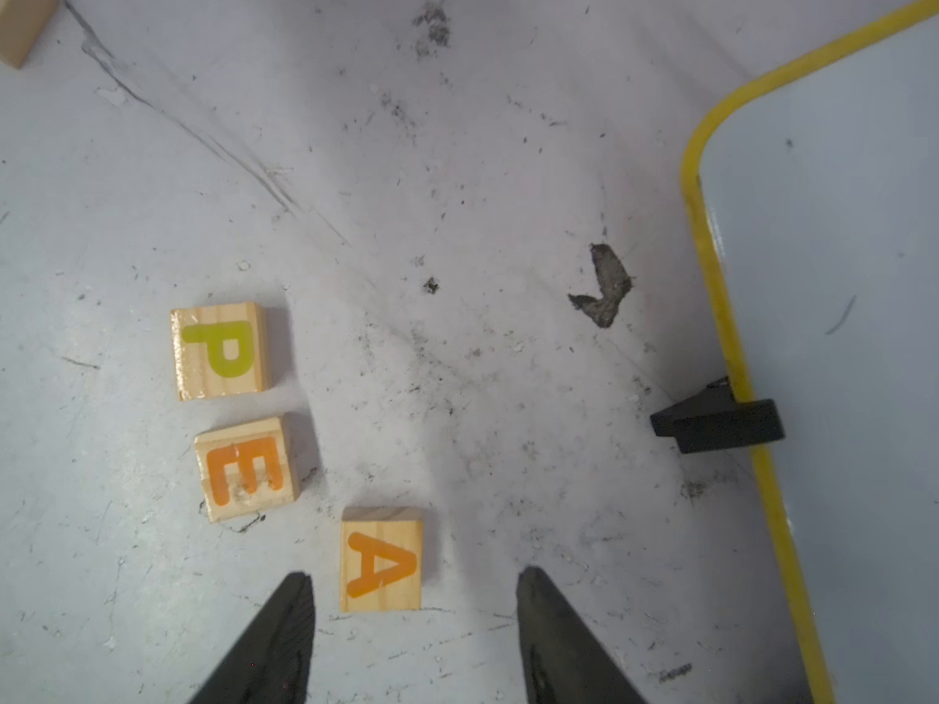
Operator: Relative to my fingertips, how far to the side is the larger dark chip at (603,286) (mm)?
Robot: 79 mm right
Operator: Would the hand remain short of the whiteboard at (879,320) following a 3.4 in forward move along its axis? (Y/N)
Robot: N
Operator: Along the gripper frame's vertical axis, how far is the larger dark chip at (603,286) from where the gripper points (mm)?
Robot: 36 mm up
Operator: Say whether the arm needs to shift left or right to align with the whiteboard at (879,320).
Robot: right
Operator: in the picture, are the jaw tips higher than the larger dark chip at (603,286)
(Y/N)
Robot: N
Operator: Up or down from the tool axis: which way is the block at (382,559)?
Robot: down
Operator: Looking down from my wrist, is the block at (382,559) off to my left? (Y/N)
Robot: Y
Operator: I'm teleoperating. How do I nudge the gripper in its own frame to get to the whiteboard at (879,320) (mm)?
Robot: 148 mm right / 40 mm up / 61 mm forward
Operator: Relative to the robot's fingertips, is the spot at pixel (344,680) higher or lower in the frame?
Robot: lower
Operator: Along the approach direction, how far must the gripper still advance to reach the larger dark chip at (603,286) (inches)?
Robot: ~4 in
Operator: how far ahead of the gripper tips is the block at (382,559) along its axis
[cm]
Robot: ~4 cm
